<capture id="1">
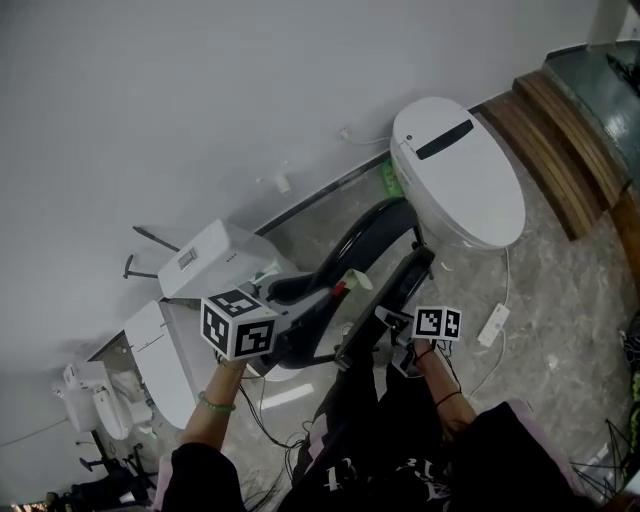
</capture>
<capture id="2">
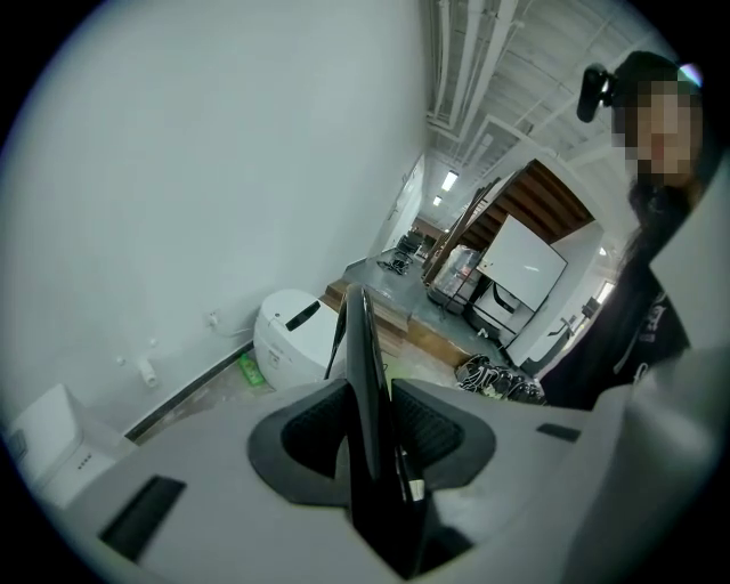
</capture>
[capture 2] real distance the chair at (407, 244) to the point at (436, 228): 4 feet
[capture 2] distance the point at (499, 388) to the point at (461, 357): 2 feet
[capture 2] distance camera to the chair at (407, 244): 19 feet
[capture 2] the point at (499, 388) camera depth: 5 feet
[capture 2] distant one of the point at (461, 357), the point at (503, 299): the point at (503, 299)
